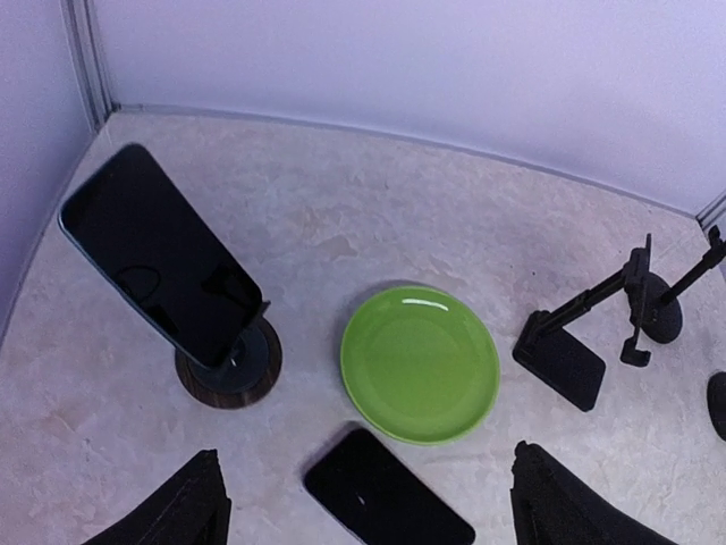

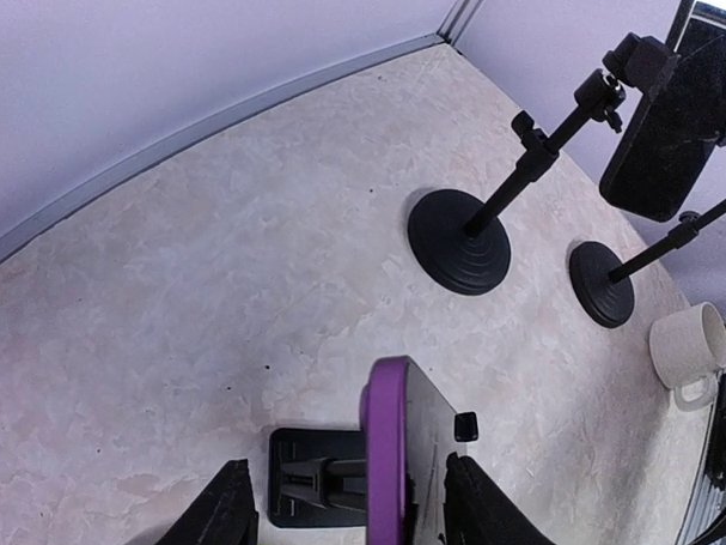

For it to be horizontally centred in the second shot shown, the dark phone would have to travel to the left.
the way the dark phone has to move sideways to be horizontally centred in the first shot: right.
